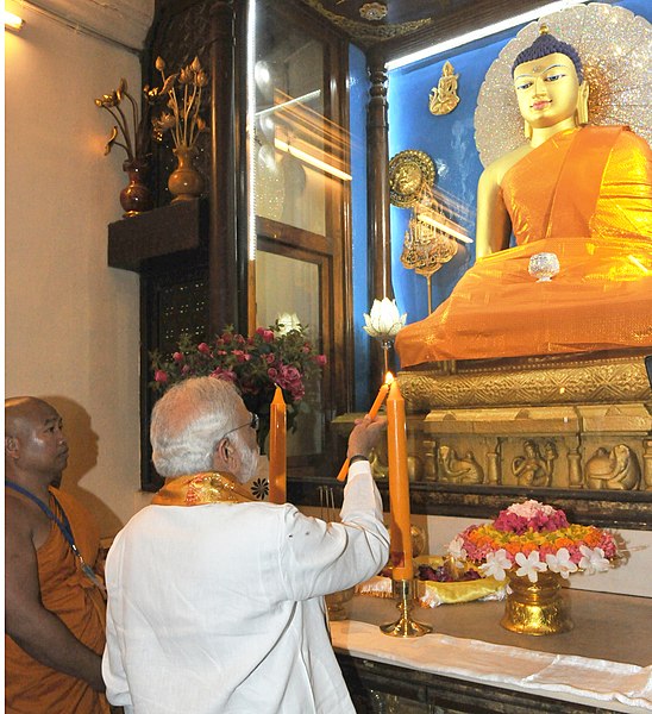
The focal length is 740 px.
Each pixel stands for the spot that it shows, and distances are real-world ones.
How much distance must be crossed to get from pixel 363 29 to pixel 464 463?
2.28 meters

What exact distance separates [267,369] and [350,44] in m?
2.17

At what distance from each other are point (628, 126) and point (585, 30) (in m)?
0.50

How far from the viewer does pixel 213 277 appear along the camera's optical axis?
3291mm

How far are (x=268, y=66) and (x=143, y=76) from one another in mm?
806

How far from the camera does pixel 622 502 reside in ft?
6.88

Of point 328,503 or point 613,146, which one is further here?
point 613,146

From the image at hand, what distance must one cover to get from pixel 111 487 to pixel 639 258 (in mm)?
2608

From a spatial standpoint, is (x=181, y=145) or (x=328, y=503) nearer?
(x=328, y=503)

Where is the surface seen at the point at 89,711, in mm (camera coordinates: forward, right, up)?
(1873, -596, -893)

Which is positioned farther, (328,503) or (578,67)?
(578,67)

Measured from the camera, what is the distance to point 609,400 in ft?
8.03

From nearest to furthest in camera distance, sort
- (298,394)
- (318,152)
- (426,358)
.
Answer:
(298,394) < (426,358) < (318,152)

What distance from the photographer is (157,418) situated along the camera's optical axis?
1.31 metres

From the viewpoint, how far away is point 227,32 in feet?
11.2

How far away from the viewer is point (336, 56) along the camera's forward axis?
372cm

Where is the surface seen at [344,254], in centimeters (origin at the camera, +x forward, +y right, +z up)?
(367, 9, 51)

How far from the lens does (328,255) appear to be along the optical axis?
3650 mm

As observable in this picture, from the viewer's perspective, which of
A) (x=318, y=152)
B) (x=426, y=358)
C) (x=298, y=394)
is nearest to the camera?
(x=298, y=394)

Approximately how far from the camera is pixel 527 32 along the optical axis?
345cm

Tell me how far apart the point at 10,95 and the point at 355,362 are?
78.3 inches

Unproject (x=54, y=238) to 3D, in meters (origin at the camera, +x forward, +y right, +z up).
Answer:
(3.49, -1.28, 0.56)

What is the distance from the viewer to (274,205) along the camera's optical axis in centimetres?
354
